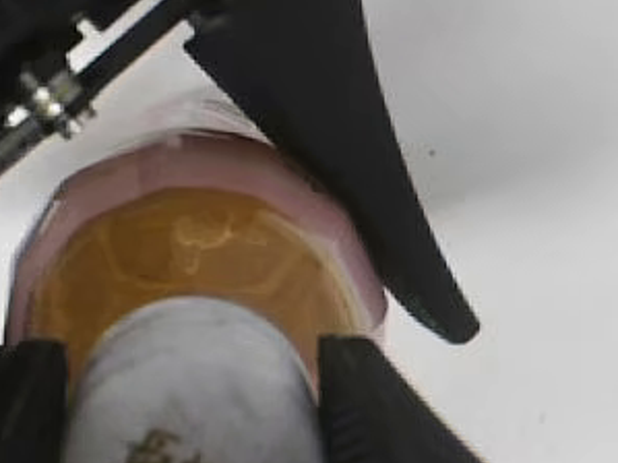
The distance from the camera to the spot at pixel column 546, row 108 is thirty-one centimetres.
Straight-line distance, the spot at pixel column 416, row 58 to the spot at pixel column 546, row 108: four centimetres.
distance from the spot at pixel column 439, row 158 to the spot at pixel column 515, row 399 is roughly eight centimetres
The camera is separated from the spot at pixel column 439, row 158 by thirty-two centimetres.
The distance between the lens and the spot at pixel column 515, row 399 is thirty-three centimetres.
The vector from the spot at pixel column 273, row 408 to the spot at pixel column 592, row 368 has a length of twenty-five centimetres.
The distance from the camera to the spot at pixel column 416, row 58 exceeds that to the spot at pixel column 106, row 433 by twenty-one centimetres.
